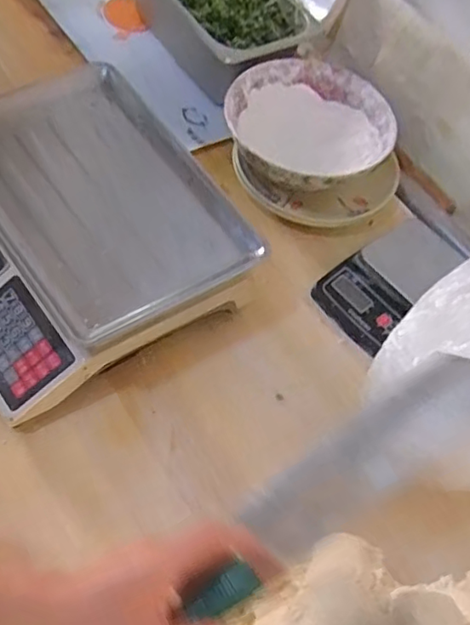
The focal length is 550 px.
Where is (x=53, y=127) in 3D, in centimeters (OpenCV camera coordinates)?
(-20.6, -19.2, 66.2)

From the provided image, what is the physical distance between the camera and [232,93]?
0.80 metres

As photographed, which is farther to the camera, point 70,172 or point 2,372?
point 70,172

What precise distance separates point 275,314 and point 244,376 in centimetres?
9.6

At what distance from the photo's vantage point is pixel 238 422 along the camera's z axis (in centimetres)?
60.0

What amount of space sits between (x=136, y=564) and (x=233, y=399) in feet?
1.05

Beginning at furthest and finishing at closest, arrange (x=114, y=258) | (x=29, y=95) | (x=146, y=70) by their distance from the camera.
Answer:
(x=146, y=70) → (x=29, y=95) → (x=114, y=258)

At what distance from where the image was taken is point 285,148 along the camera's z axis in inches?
31.96

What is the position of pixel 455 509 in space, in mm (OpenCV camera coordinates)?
(223, 207, 573)

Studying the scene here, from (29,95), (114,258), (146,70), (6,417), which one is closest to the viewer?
(6,417)

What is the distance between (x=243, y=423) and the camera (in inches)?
23.66

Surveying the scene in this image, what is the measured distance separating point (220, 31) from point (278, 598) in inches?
29.98

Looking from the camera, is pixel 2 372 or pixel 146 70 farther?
pixel 146 70

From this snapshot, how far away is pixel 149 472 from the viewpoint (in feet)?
1.79

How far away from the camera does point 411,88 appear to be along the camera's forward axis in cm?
91.7

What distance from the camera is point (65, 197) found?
636 millimetres

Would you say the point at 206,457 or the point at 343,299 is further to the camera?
the point at 343,299

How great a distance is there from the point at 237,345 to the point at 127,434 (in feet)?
0.55

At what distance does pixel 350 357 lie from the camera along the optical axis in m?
0.70

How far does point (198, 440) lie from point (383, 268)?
1.180 ft

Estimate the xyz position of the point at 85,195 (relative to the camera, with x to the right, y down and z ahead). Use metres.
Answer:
(-0.168, -0.119, 0.642)

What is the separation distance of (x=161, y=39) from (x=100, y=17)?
0.14 m

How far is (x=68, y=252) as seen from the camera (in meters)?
0.60
